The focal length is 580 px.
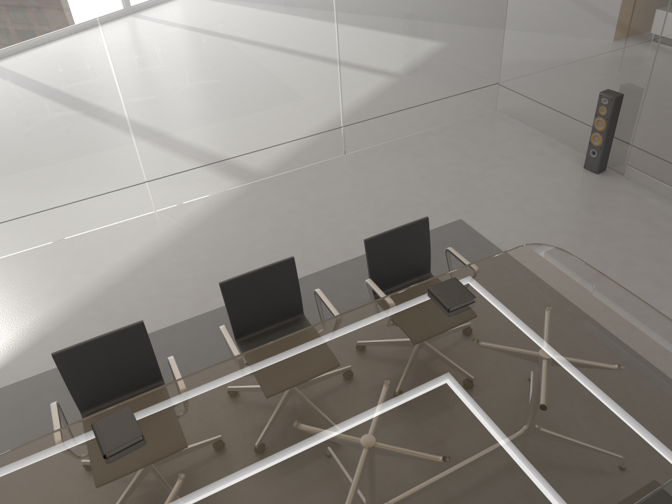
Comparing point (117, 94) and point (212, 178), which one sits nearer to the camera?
point (117, 94)

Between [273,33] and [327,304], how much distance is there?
8.98 ft

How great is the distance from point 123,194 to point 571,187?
12.5 ft

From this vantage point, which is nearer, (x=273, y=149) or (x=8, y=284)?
(x=8, y=284)

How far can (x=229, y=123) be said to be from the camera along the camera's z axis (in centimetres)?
499

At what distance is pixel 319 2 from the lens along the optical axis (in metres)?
4.80

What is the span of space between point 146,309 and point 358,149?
8.84 feet

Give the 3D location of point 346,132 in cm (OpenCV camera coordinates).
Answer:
(10, -115, 559)

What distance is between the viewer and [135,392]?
2.91m

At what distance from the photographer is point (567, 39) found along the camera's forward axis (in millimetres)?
5147

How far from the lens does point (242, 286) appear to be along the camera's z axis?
9.95 ft

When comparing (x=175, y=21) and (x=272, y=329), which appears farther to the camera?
(x=175, y=21)

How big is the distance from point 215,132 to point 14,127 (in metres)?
1.51

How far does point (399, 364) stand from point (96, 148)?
10.6 feet

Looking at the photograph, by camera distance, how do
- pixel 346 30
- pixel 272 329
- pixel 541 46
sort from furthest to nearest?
pixel 541 46
pixel 346 30
pixel 272 329

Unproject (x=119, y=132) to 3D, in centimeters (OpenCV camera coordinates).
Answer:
(-171, -94, 461)

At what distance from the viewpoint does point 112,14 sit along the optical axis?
4.15 m

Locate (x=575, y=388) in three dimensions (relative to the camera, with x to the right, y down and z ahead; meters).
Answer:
(0.99, 0.56, 2.40)

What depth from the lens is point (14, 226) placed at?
181 inches

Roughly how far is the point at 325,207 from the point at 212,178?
3.51ft

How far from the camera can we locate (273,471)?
85.9 inches

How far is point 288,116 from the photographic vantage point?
17.1ft

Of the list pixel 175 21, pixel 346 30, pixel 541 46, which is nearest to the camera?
pixel 175 21
